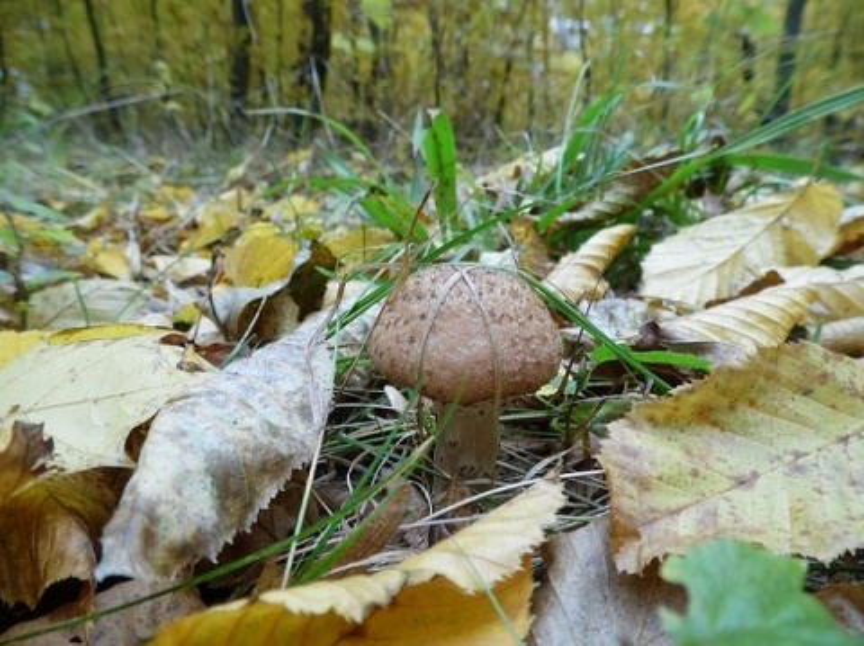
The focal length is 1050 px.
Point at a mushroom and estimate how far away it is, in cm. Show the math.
Location: (467, 353)
Opposite edges: (454, 265), (483, 475)
Apparent span = sqrt((483 - 454)**2 + (475 - 265)**2) = 212 px
True span ~ 4.8 cm
Distance from the camera = focal length * true span / apparent span = 1050 * 4.8 / 212 = 23.8 cm
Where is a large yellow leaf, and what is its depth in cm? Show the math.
Location: (744, 245)
Opposite edges: (641, 287), (841, 207)
Apparent span = sqrt((841 - 641)**2 + (287 - 207)**2) = 215 px
True span ~ 7.3 cm
Distance from the camera = focal length * true span / apparent span = 1050 * 7.3 / 215 = 35.7 cm
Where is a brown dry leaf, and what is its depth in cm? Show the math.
Location: (220, 457)
Opposite edges: (103, 576), (323, 342)
Apparent span = sqrt((323 - 103)**2 + (576 - 342)**2) = 321 px
True span ~ 6.4 cm
Distance from the camera = focal length * true span / apparent span = 1050 * 6.4 / 321 = 20.9 cm
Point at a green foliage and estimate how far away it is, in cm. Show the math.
Location: (441, 168)
Opposite edges: (438, 114), (447, 236)
Apparent span = sqrt((447 - 438)**2 + (236 - 114)**2) = 122 px
True span ~ 4.5 cm
Distance from the camera = focal length * true span / apparent span = 1050 * 4.5 / 122 = 38.7 cm
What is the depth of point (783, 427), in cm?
22.4
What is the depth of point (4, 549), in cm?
21.0
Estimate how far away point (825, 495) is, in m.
0.211
